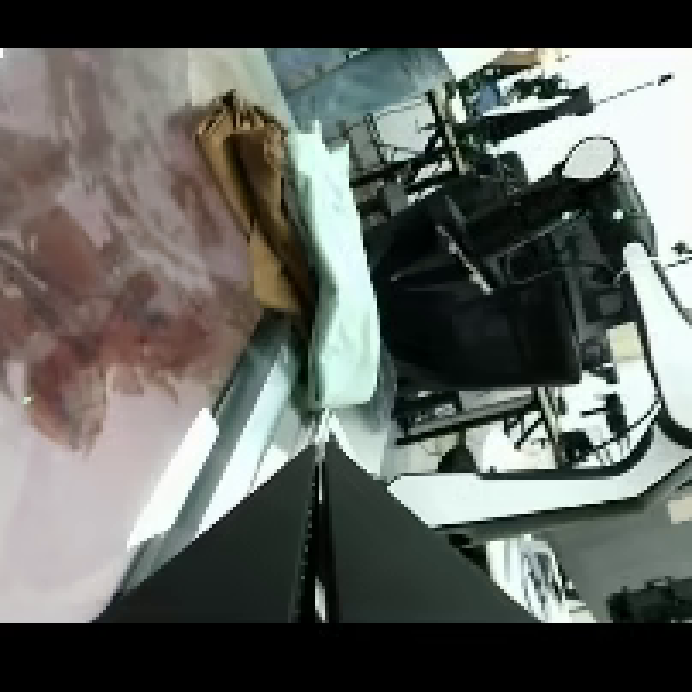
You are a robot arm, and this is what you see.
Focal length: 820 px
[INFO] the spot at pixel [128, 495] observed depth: 0.6 m
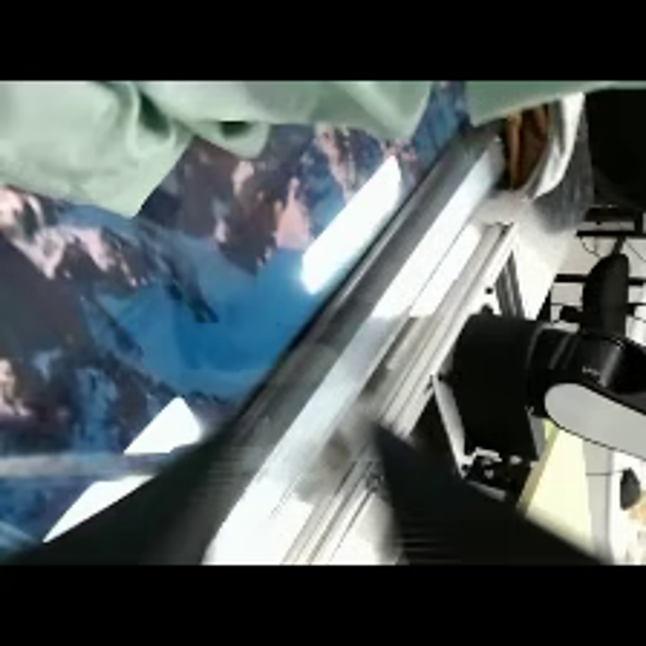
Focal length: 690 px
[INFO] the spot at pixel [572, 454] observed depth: 1.0 m
